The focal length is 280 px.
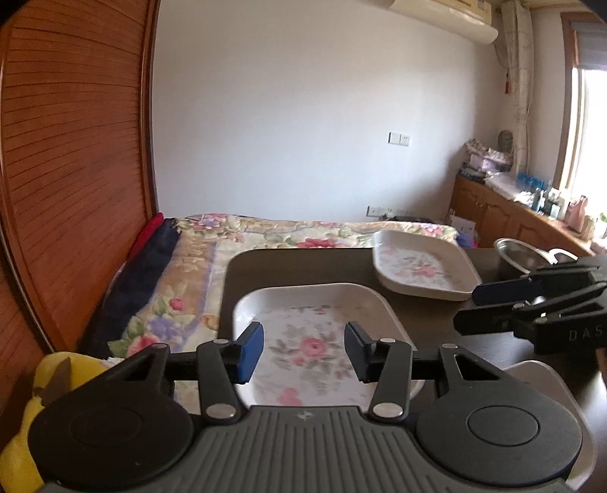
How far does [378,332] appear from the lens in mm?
261

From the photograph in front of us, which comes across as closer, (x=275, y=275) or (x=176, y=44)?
(x=275, y=275)

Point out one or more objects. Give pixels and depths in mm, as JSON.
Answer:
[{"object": "bowl", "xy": [512, 250], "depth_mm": 390}]

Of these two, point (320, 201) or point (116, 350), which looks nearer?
point (116, 350)

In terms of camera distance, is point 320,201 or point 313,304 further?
point 320,201

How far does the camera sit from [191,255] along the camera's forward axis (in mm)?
945

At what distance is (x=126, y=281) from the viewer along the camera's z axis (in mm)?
703

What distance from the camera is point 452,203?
212.3 centimetres

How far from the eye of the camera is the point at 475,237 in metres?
1.837

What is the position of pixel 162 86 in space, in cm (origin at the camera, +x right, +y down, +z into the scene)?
(-103.9, -130.0, 155.4)

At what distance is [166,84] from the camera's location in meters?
1.551

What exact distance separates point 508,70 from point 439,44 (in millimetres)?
638

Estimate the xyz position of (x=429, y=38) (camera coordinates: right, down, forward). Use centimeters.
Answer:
(93.1, -172.0, 147.6)

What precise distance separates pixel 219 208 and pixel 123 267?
1378 mm

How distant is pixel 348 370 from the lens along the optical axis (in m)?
0.220

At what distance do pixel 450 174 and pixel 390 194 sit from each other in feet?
1.848

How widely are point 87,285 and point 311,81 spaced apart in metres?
1.813

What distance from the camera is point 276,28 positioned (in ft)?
4.711
